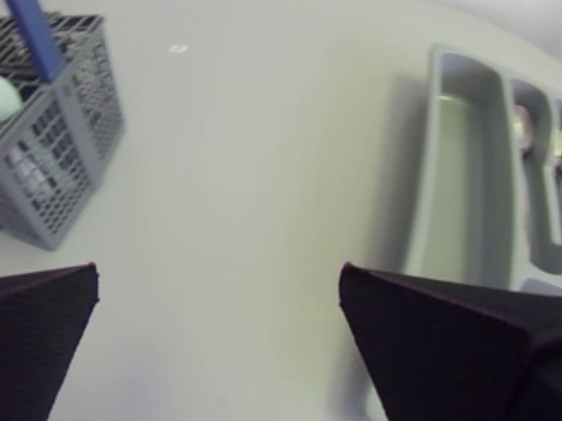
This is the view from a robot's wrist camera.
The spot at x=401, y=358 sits 3.4in from the camera.
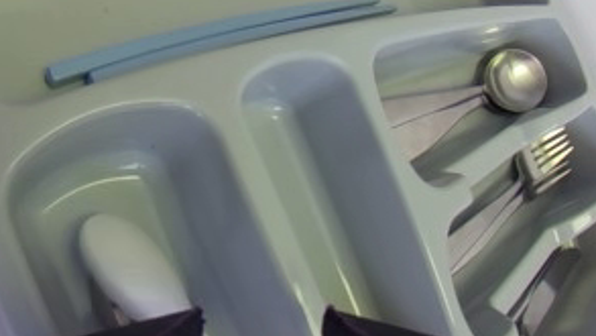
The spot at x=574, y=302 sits 10.2in from the camera.
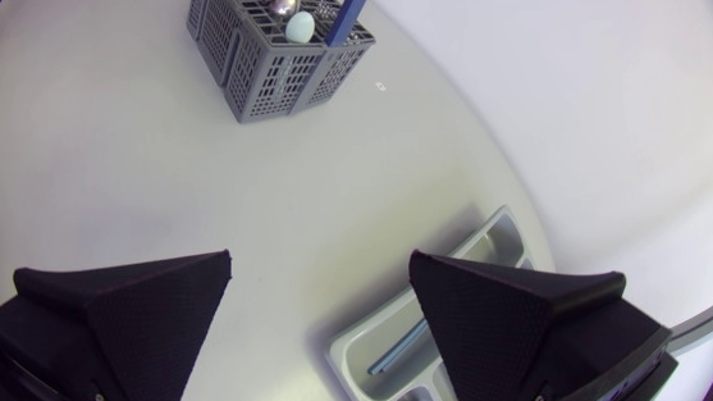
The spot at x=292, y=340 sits 9.6in from the camera.
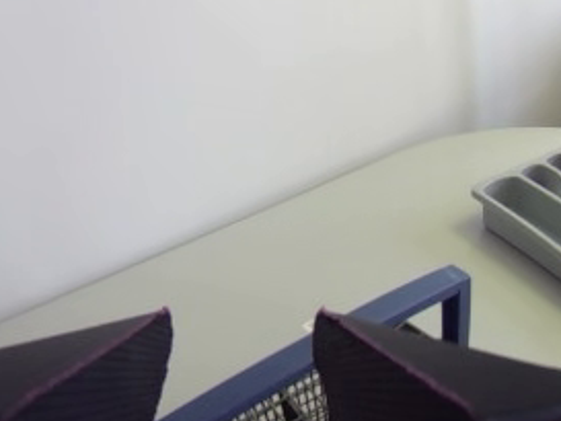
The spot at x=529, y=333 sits 17.6in from the camera.
